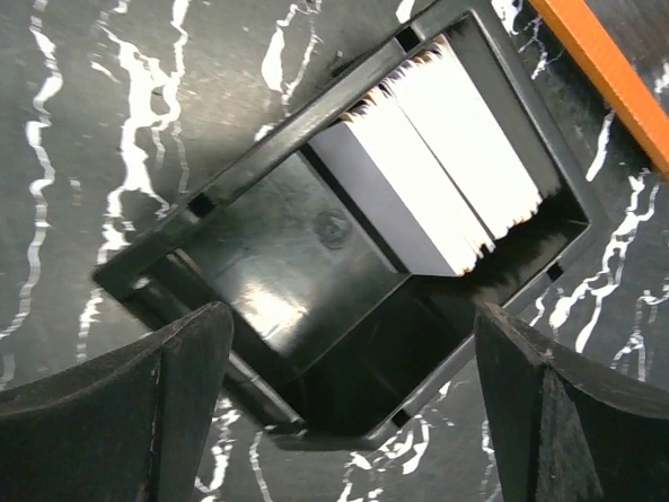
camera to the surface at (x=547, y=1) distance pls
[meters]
0.232 m
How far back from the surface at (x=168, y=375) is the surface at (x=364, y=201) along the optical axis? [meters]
0.123 m
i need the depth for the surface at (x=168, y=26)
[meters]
0.218 m
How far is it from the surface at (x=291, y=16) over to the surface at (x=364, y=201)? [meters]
0.092 m
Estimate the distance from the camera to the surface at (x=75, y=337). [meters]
0.235 m
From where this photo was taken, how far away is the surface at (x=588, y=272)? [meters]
0.302 m
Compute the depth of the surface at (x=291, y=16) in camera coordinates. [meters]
0.229 m
